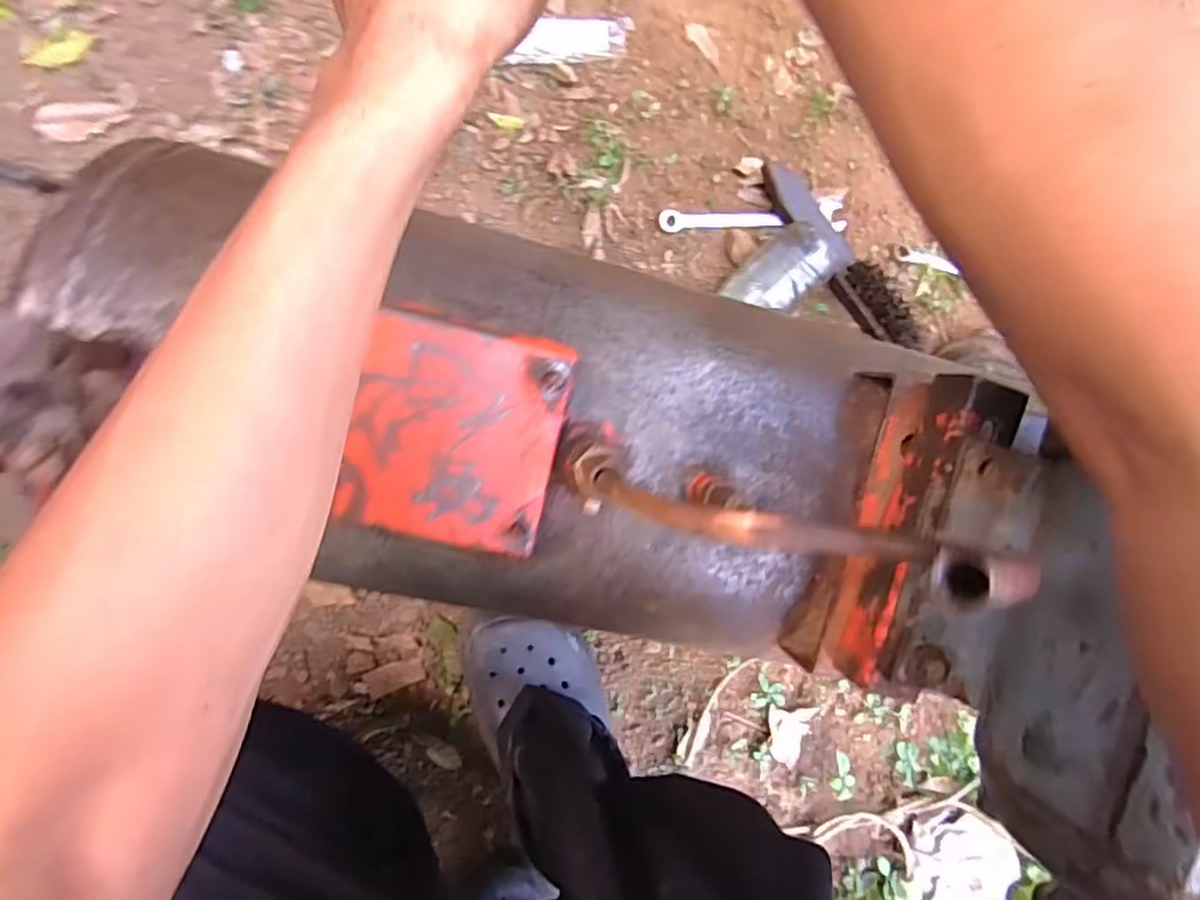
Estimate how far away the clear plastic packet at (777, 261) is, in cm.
62.9
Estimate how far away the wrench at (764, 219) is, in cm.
64.3
